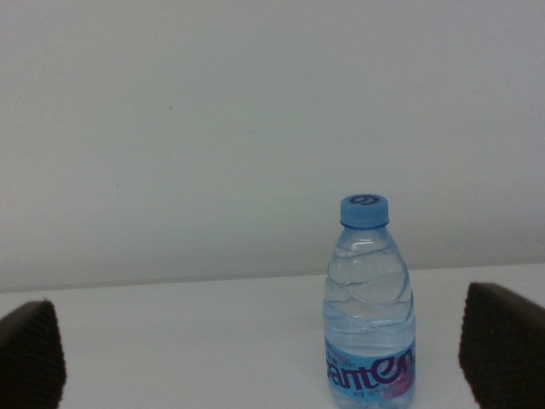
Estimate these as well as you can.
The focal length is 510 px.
Is the spot at pixel (510, 365) more remote from the camera than the spot at pixel (420, 201)? (yes/no)
No.

Is the spot at pixel (99, 92) more remote from the camera than the spot at pixel (135, 342)? (yes/no)
Yes.

Give me the range from the camera to the spot at pixel (353, 84).
58.7 centimeters.

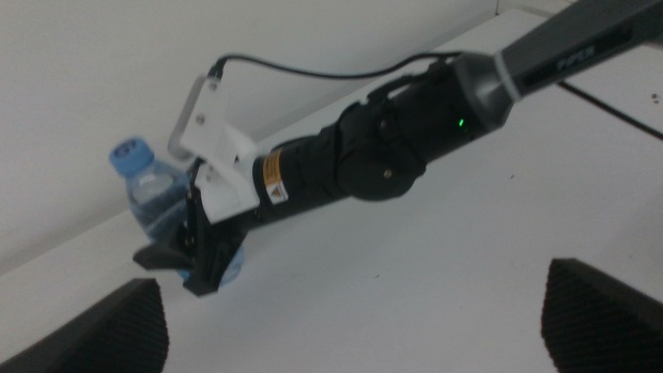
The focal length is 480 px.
Is the yellow sticker located at (272, 176) more remote from the camera than the spot at pixel (355, 346)? (yes/no)
No.

Is the spot at pixel (6, 119) more remote from the camera than the spot at pixel (484, 174)? (yes/no)
No.

Give me the range from the camera to the spot at pixel (212, 298).
50.8 centimeters.

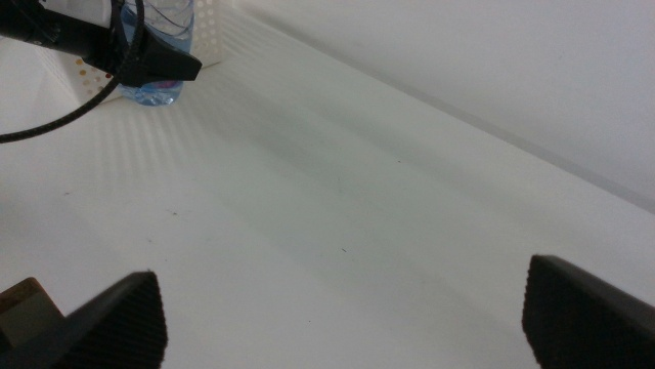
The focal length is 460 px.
Is the spot at pixel (170, 261) more remote from the camera than the spot at pixel (140, 330)? (yes/no)
Yes.

Is the spot at pixel (265, 203) more remote from the camera than the spot at pixel (441, 350)? (yes/no)
Yes.

Give me the range from the camera to the spot at pixel (608, 337).
8.6 centimeters.

